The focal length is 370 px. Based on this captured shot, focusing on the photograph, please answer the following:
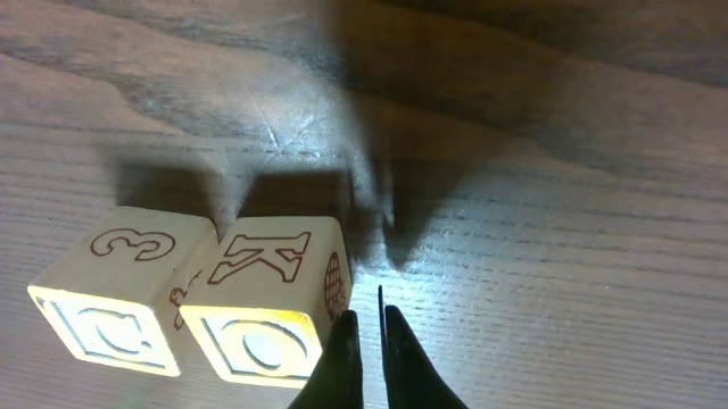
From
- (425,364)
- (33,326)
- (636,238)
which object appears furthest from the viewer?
(33,326)

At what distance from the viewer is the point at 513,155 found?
0.079 metres

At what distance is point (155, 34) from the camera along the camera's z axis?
75 mm

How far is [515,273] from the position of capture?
0.321 feet

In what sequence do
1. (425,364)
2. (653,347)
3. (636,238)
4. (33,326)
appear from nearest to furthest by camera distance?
1. (425,364)
2. (636,238)
3. (653,347)
4. (33,326)

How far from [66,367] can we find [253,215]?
0.150 metres

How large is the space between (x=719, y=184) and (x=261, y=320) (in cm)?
9.9

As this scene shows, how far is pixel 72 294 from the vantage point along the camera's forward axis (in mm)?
80

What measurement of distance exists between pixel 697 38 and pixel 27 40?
130 mm

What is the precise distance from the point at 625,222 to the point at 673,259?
18 mm

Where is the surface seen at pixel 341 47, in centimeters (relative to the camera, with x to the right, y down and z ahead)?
(-0.4, -3.0, 7.1)

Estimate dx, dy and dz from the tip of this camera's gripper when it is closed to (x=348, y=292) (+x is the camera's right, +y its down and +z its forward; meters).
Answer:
(-0.003, -0.010, 0.008)

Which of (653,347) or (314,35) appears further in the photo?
(653,347)

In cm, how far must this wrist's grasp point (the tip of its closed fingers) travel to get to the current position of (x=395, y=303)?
2.1

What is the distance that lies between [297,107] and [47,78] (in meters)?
0.059

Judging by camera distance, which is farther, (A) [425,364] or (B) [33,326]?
(B) [33,326]

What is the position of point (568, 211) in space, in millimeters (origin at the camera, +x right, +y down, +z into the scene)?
(48, 2, 85)

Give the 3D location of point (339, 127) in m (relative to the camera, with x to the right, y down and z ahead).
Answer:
(-0.005, -0.016, 0.081)

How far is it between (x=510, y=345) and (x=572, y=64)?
3.40 inches

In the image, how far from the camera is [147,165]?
95 millimetres

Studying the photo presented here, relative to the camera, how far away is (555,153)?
0.077 meters

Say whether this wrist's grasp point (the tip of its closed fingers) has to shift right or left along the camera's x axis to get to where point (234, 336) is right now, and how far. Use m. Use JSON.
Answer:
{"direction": "left", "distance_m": 0.027}

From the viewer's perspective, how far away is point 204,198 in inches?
3.87

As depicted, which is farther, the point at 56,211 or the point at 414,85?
the point at 56,211

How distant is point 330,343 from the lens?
7.4 centimetres

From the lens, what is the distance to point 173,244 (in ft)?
0.304

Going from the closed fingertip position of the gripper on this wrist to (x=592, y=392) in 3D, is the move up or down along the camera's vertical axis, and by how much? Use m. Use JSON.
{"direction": "down", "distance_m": 0.030}
